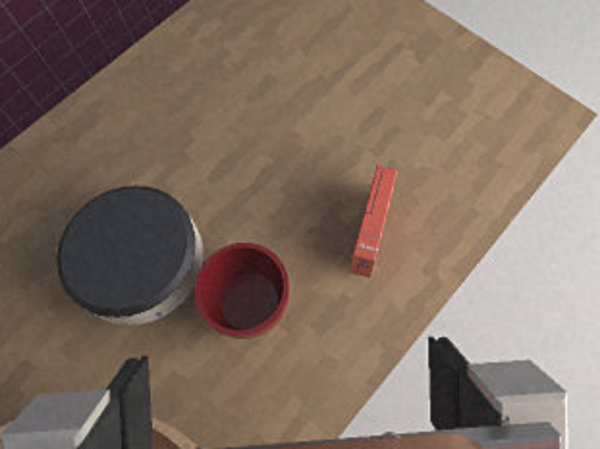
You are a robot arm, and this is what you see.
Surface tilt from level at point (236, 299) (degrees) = 0°
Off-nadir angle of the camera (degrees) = 20°
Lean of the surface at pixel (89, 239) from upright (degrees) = 90°
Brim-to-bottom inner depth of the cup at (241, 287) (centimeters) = 3.7 cm
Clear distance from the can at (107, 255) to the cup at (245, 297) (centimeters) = 0.9 cm
